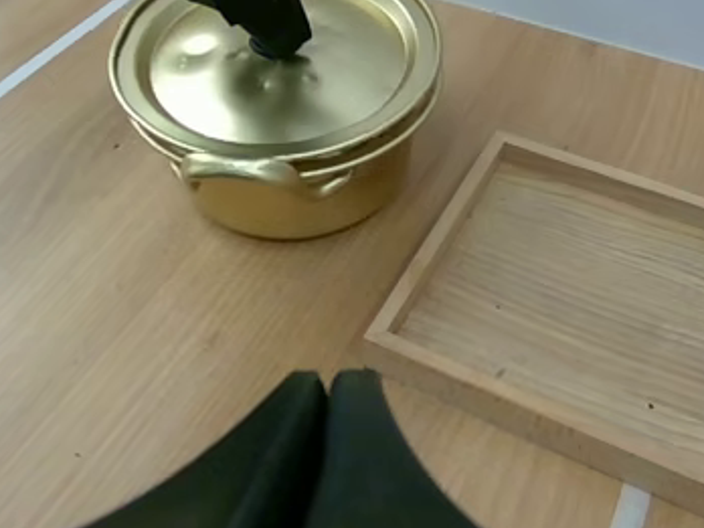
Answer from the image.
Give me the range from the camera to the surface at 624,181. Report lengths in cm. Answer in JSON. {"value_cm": 41.6}
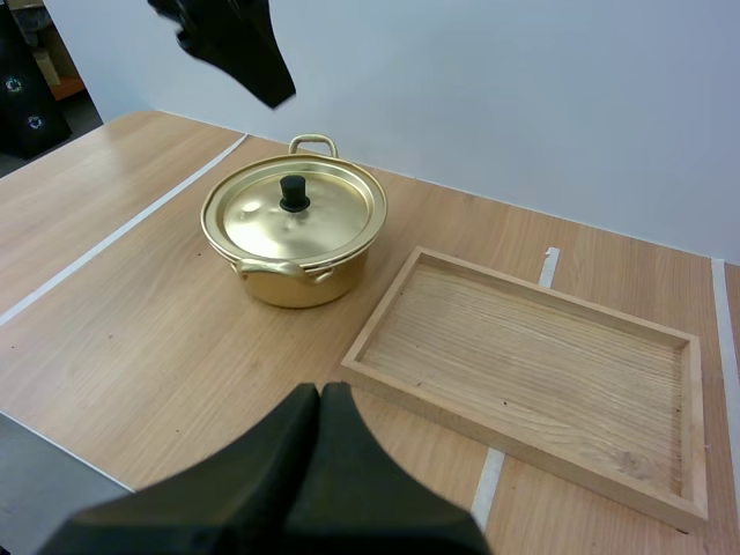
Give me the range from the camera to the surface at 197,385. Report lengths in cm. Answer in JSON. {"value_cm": 36.9}
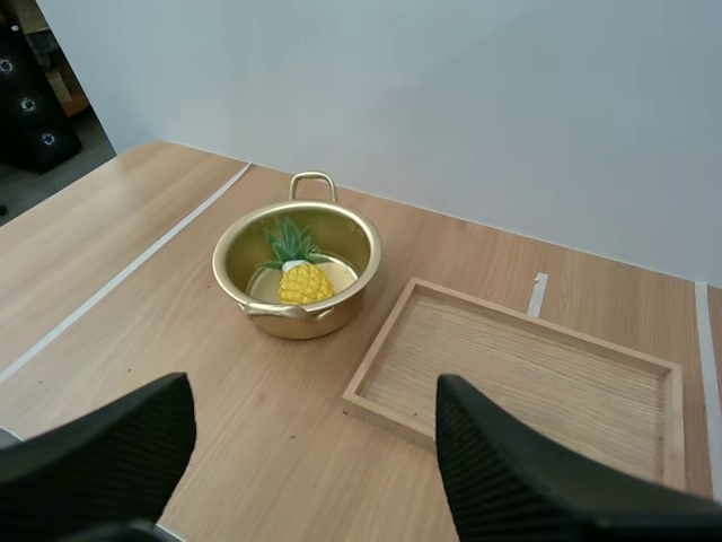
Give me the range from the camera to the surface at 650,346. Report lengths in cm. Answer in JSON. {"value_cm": 43.3}
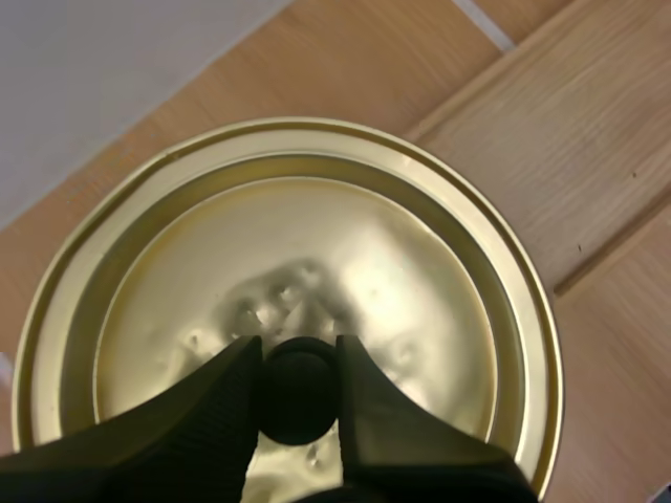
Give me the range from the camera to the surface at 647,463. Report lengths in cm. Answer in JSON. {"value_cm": 27.8}
